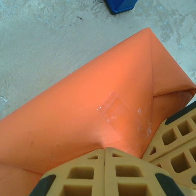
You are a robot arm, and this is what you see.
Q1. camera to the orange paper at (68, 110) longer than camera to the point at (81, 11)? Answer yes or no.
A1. no

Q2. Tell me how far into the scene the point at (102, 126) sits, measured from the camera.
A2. approx. 93 mm

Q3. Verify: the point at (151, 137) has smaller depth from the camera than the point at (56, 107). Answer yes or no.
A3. no

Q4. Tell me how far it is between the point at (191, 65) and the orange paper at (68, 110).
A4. approx. 404 mm

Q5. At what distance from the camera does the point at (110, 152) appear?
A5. approx. 84 mm

